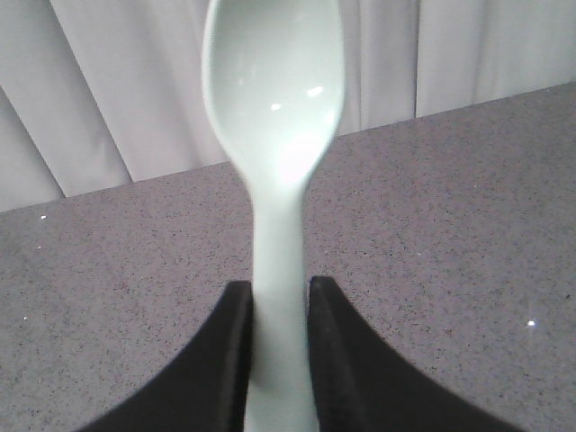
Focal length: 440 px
| the spot at pixel (245, 258) depth estimate | 579 mm |
| est. distance the spot at pixel (270, 340) to the spot at pixel (175, 224) | 594 mm |
| the spot at pixel (362, 87) camera range | 720 mm |
| the spot at pixel (507, 133) depth value | 686 mm |
| farthest of the spot at pixel (270, 340) and the spot at pixel (495, 316) | the spot at pixel (495, 316) |
| depth at the spot at pixel (543, 182) | 592 mm |
